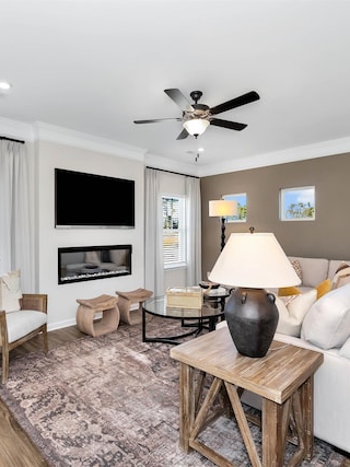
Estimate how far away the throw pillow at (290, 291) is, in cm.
265.4
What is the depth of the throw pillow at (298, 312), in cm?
206.2
